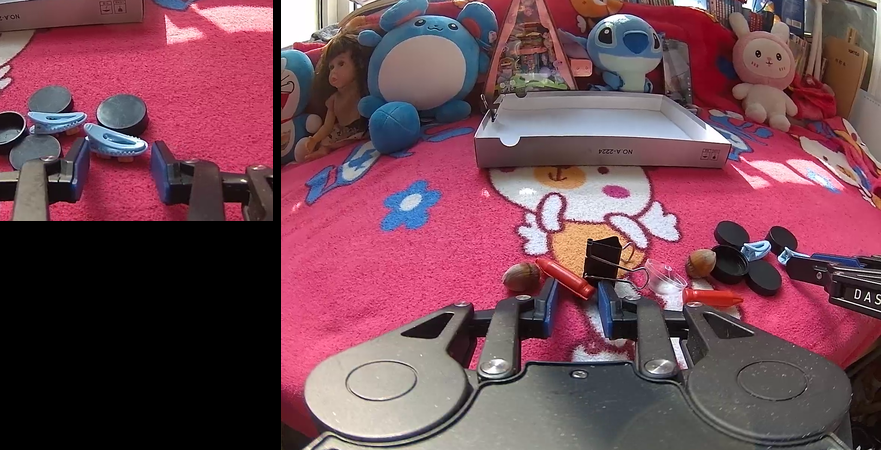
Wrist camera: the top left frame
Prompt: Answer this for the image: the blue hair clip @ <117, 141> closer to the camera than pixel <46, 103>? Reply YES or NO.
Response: YES.

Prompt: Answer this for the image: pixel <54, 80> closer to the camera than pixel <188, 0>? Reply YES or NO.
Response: YES.

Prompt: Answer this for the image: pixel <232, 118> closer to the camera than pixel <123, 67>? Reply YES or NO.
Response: YES.

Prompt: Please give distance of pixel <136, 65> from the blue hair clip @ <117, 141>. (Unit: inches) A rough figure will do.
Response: 4 in.

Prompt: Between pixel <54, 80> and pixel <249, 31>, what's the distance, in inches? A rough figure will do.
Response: 7 in.

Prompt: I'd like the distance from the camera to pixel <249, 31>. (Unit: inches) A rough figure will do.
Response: 11 in.

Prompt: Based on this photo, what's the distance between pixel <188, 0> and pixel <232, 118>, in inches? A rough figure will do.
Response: 8 in.

